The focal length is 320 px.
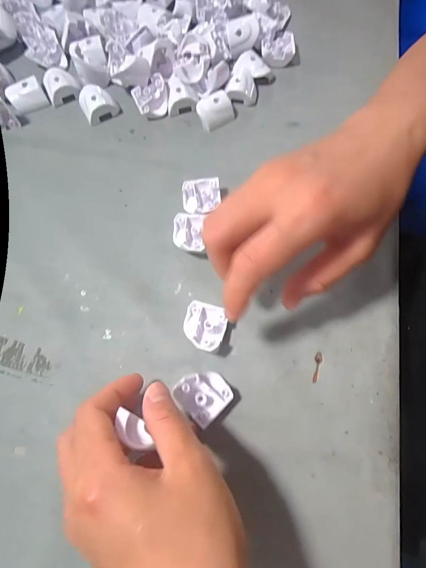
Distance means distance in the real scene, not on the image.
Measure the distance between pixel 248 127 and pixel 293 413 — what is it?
0.249 meters

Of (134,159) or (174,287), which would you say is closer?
(174,287)

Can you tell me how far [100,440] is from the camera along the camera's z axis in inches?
6.11

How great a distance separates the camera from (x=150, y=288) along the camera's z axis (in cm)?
24.9

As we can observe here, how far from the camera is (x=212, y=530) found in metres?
0.127

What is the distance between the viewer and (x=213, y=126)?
29.1 cm

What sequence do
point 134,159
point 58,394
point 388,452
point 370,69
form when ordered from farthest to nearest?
1. point 370,69
2. point 134,159
3. point 58,394
4. point 388,452

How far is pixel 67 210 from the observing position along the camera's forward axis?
270mm

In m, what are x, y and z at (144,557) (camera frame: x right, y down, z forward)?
(-0.027, 0.107, 0.125)

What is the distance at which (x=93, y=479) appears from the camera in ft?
0.457

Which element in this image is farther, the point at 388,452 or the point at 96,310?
the point at 96,310

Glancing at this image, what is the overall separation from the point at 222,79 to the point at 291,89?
73 mm

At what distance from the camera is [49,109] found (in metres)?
0.305

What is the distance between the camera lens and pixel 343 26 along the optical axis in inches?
13.28

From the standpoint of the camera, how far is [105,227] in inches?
10.47

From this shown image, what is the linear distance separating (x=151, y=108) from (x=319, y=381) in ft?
0.904

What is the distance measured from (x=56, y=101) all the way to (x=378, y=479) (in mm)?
404

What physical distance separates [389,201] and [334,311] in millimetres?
95

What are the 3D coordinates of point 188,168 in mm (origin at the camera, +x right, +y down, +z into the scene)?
(-22, -103, 285)

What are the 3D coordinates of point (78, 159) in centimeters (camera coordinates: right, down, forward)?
(-12.1, -11.2, 29.0)

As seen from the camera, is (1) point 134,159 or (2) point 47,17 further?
(2) point 47,17

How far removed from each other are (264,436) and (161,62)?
0.335 meters

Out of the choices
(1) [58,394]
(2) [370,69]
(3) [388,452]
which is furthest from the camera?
(2) [370,69]
